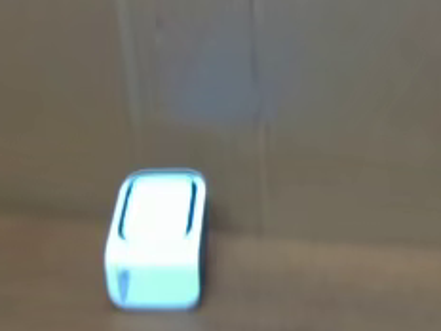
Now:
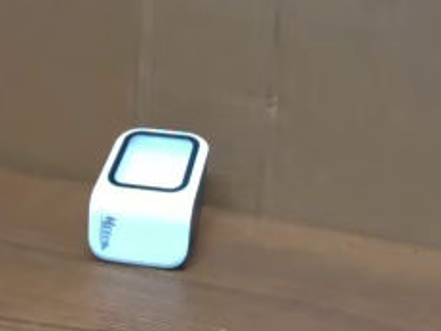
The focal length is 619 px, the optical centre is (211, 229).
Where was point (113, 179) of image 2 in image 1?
[122, 233]
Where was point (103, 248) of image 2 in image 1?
[123, 299]
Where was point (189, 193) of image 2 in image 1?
[193, 235]
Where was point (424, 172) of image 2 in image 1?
[409, 181]
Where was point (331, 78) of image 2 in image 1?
[311, 105]
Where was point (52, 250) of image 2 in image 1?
[77, 303]
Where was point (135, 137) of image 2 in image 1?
[138, 180]
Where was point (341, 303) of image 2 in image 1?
[343, 324]
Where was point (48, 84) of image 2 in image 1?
[47, 134]
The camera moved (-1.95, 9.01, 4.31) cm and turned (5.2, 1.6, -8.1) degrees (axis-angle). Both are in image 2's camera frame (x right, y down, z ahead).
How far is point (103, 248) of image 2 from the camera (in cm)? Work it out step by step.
Match in image 1: (123, 299)
Lens distortion: small
Corrected for the turn = (123, 299) rotated by (-5.2, -1.6, 8.1) degrees = (91, 342)
Parallax in y = 342 - 248 = 94 px
Pixels from centre = 342 - 229 = 113 px
Depth = (focal length · move down - pixels from centre · move ahead) / parallax = (619 · 9.01 - 113 · 4.31) / 94 = (5577.19 - 487.03) / 94 = 5090.16 / 94 = 54.2 cm
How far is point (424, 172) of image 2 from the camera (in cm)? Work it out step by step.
Match in image 1: (409, 181)
Lens distortion: small
Corrected for the turn = (409, 181) rotated by (-5.2, -1.6, 8.1) degrees = (391, 264)
Parallax in y = 264 - 172 = 92 px
Pixels from centre = 264 - 229 = 35 px
Depth = (focal length · move down - pixels from centre · move ahead) / parallax = (619 · 9.01 - 35 · 4.31) / 92 = (5577.19 - 150.85) / 92 = 5426.34 / 92 = 59.0 cm
